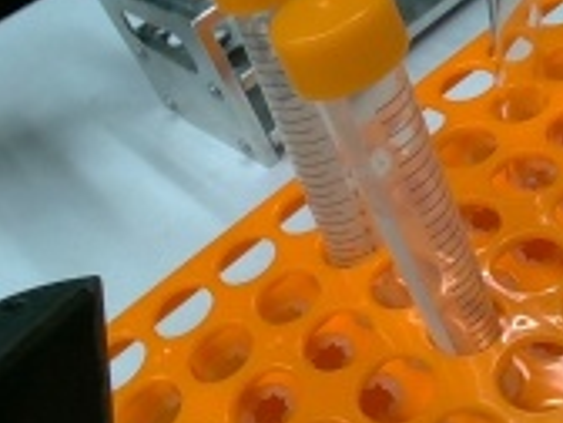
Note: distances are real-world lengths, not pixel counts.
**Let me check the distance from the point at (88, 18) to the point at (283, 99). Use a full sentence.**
The estimated distance from the point at (283, 99) to the point at (88, 18) is 40.0cm.

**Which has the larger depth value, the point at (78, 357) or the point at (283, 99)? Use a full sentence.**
Between the point at (78, 357) and the point at (283, 99), the one lying at greater depth is the point at (283, 99).

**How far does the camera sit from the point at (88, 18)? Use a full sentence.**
In this image, the depth of the point at (88, 18) is roughly 52.6cm.

